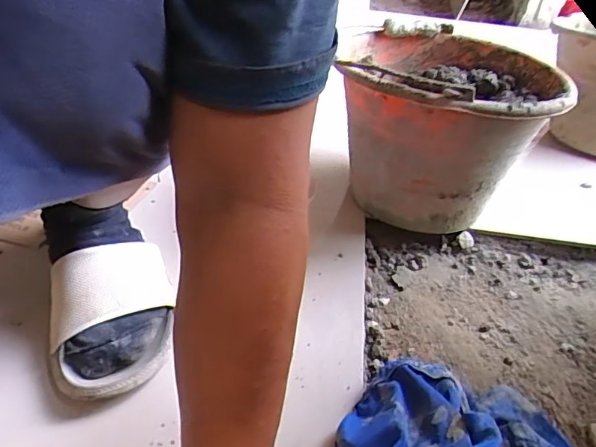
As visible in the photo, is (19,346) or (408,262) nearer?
(19,346)

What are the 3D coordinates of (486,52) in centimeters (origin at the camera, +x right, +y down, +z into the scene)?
(26.8, -24.4, 68.4)

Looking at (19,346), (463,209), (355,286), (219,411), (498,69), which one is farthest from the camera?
(498,69)

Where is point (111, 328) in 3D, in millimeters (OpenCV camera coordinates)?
(-163, 92, 424)

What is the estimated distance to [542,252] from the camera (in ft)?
2.15

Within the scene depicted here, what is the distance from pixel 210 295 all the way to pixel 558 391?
0.40 meters

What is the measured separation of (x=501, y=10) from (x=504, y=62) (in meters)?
1.27

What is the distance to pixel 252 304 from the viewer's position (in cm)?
24.4

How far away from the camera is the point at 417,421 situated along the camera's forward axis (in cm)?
37.2

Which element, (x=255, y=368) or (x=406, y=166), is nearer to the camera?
(x=255, y=368)

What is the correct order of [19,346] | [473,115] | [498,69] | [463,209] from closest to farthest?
[19,346], [473,115], [463,209], [498,69]

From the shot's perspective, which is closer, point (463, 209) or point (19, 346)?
point (19, 346)

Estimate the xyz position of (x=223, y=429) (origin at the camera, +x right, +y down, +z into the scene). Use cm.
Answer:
(-4.1, 11.2, 26.5)

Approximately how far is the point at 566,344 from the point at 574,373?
39 mm

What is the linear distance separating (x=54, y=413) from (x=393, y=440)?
10.86 inches

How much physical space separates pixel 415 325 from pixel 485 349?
7.6 centimetres

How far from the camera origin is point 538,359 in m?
0.51

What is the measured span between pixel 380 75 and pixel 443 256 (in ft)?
0.87

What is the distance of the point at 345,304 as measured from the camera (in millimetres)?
522

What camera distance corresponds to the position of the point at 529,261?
0.65 metres

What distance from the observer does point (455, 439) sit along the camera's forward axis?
0.34 metres

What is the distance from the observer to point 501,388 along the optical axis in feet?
1.51

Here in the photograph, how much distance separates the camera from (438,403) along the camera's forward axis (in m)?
0.37
